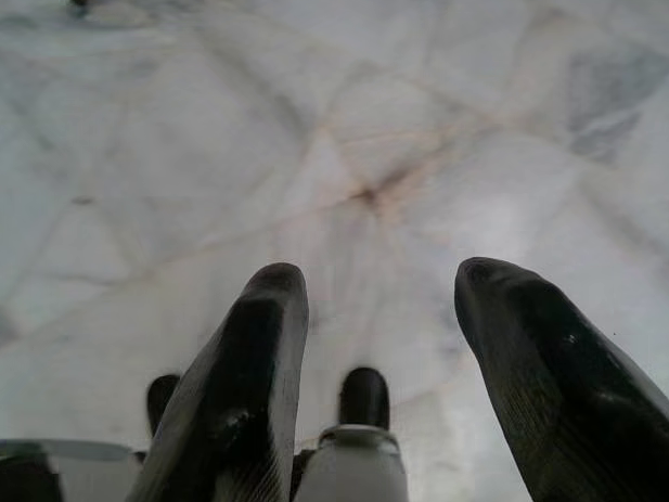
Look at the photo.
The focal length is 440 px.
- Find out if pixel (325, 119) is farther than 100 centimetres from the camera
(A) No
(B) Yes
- (A) No
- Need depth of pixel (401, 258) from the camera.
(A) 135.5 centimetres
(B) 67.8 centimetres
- (B) 67.8 centimetres
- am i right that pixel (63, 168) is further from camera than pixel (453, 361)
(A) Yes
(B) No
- (A) Yes
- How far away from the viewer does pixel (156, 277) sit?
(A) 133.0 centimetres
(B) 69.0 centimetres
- (B) 69.0 centimetres
